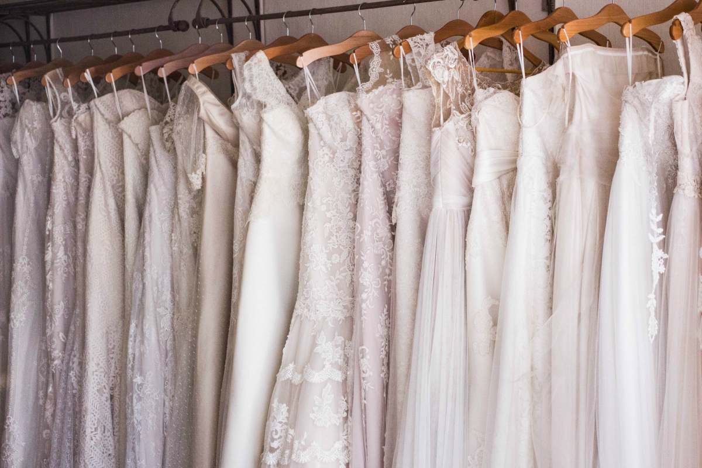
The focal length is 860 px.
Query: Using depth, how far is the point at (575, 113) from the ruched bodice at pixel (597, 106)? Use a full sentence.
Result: Taking depth into account, the point at (575, 113) and the ruched bodice at pixel (597, 106) are 0.07 metres apart.
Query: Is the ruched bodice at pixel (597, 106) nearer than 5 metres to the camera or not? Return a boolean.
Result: True
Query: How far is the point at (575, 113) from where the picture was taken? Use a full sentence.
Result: Relative to the camera, the point at (575, 113) sits at a depth of 2.23 metres.
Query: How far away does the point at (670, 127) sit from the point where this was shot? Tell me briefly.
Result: The point at (670, 127) sits 2.14 metres from the camera.
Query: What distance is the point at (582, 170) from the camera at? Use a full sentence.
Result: Looking through the camera, the point at (582, 170) is about 2.20 metres away.
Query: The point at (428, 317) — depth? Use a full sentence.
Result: The point at (428, 317) appears at a camera distance of 2.28 metres.
